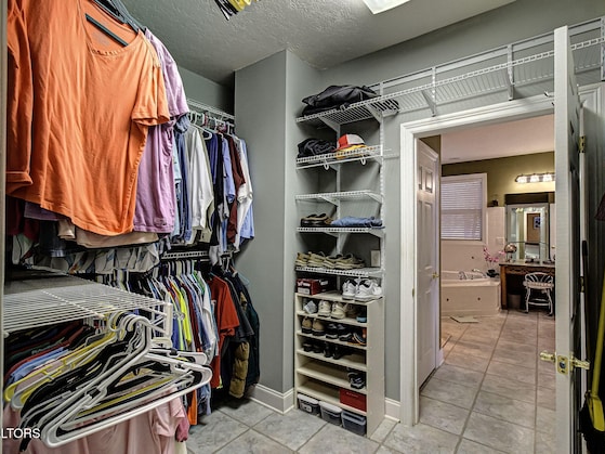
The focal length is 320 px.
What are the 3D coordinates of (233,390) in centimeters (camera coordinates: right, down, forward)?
(-51, 121, 236)

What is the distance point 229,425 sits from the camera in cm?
219

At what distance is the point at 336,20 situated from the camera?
2067 millimetres

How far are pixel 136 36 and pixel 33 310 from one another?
129cm

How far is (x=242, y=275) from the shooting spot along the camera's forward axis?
2.62m

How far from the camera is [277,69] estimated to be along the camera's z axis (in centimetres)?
245

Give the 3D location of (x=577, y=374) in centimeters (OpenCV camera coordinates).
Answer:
(113, 61, 137)

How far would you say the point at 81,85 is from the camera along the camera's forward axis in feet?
3.92

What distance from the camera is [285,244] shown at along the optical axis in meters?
2.39

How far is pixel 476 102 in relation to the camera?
2.07 m

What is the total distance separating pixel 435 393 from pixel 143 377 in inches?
103

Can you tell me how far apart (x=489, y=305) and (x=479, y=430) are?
3.51 metres

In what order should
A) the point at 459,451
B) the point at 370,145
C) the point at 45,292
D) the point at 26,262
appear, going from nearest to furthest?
1. the point at 45,292
2. the point at 26,262
3. the point at 459,451
4. the point at 370,145

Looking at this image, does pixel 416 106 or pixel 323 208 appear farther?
pixel 323 208

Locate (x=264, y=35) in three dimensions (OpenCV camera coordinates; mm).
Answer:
(-265, -1330, 2224)

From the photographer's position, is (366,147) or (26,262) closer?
(26,262)

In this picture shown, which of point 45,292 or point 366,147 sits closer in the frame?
point 45,292

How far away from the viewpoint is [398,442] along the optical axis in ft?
6.75

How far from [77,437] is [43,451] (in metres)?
0.36

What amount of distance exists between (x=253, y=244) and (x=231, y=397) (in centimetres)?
124

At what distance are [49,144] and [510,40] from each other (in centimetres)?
242

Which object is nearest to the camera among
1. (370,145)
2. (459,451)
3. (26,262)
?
(26,262)

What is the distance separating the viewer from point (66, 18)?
1130 millimetres
